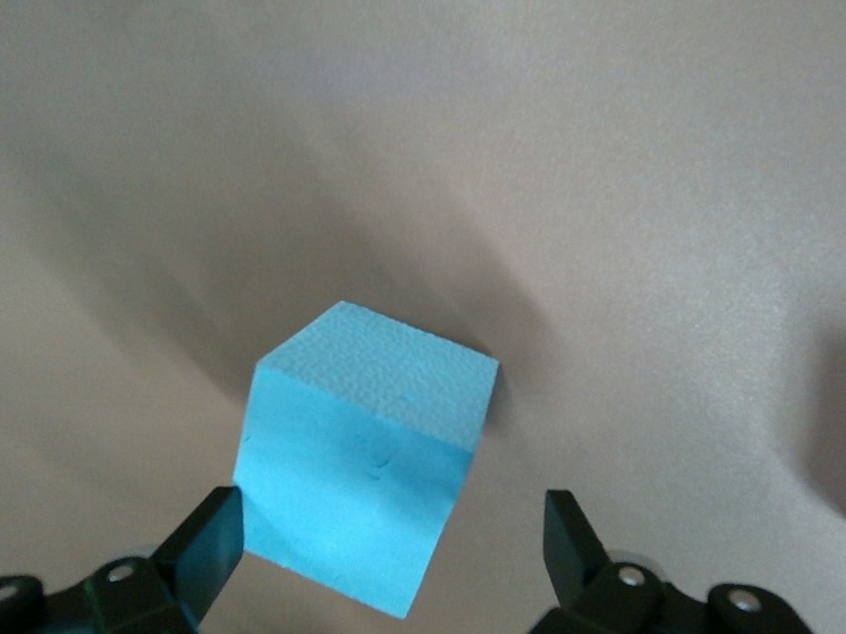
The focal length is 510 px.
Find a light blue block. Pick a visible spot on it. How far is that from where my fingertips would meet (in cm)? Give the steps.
Where the fingertips would meet: pixel (395, 516), depth: about 16.4 cm
Light blue block: pixel (368, 406), depth: about 12.5 cm
Forward = object depth - fingertip depth = 12.5 - 16.4 = -3.9 cm
Right of the fingertips: about -0.4 cm
Down from the fingertips: about -4.2 cm
Straight-line distance = sqrt(forward^2 + right^2 + down^2) = sqrt((-3.9)^2 + (-0.4)^2 + (-4.2)^2) = 5.7 cm
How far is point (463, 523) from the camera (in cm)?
20.1
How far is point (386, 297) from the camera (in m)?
0.176
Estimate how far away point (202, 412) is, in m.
0.203
